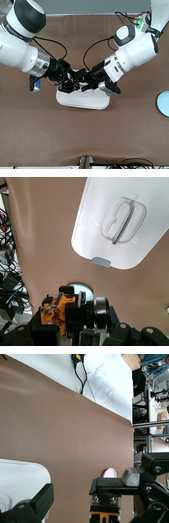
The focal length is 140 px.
Query: How far are the tips of the gripper jaws from the switch at column 105, row 513, in mm? Reply in plain English.
Result: approx 36 mm
